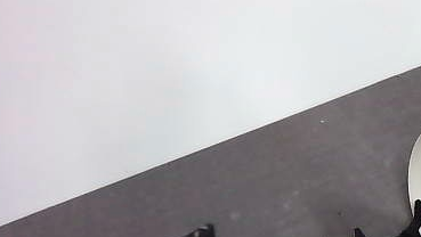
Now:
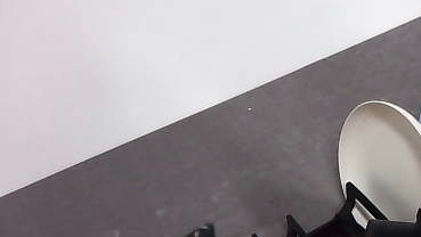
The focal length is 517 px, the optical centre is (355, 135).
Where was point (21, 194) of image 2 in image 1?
[110, 190]
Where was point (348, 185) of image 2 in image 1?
[417, 202]
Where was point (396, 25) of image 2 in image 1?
out of view
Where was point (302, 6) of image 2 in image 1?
[379, 23]
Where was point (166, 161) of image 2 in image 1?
[241, 167]
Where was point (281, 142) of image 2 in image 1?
[351, 156]
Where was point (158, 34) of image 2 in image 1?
[242, 47]
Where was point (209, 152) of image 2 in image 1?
[282, 161]
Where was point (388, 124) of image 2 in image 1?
out of view
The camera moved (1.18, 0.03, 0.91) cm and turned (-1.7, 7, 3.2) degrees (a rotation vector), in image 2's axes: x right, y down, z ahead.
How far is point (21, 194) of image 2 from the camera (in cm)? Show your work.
Match in image 1: (110, 190)
Lens distortion: small
Without the rotation = (110, 190) rotated by (1.7, -7, -3.2) degrees = (32, 194)
Disparity in x = 32 - 21 = 11 px
Pixels from centre = 32 - 355 = -323 px
Depth = (focal length * move right - pixels from centre * move ahead) / disparity = (517 * 1.18 - (-323) * 0.91) / 11 = (610.06 - (-293.93)) / 11 = 903.99 / 11 = 82.2 cm
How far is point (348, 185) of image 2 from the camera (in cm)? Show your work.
Match in image 1: (417, 202)
Lens distortion: small
Without the rotation = (417, 202) rotated by (1.7, -7, -3.2) degrees = (357, 184)
Disparity in x = 357 - 348 = 9 px, too small to triangulate
Depth by eye ~ 68.9 cm
